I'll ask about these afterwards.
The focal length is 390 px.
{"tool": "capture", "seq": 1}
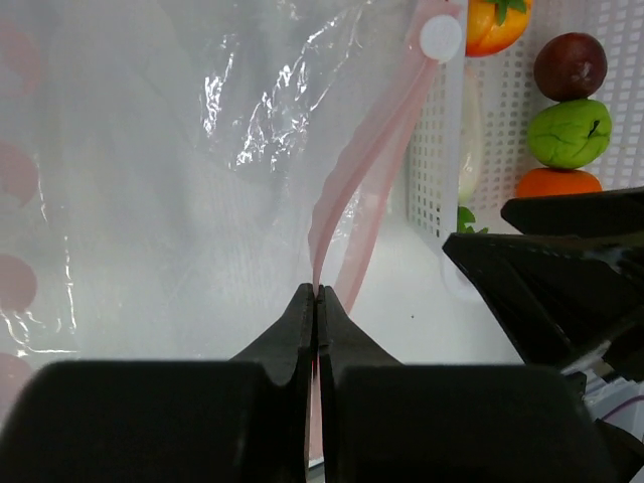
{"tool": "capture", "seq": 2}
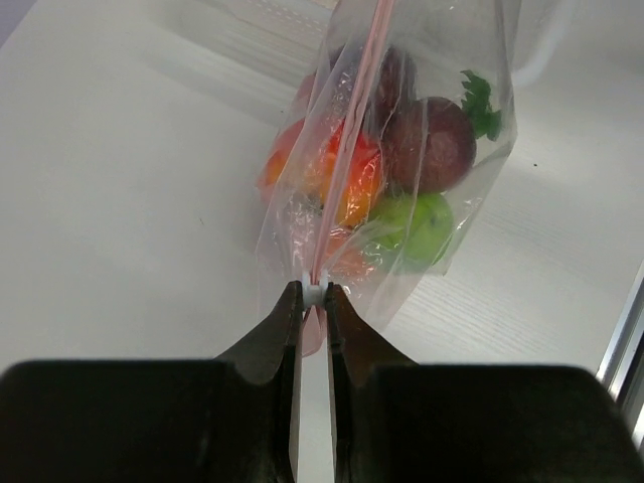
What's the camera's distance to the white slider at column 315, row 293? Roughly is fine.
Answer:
143mm
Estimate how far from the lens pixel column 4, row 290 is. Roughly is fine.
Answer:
385mm
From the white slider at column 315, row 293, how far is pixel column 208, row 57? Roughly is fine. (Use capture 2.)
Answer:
377mm
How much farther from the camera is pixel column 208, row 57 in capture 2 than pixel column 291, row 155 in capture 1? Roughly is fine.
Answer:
96mm
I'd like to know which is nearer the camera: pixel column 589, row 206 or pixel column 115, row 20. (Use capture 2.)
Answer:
Pixel column 589, row 206
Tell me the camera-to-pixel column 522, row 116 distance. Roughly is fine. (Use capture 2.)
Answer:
397mm
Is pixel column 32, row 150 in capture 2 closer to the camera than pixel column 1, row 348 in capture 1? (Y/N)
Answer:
N
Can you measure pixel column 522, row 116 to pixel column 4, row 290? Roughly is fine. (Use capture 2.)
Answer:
549mm
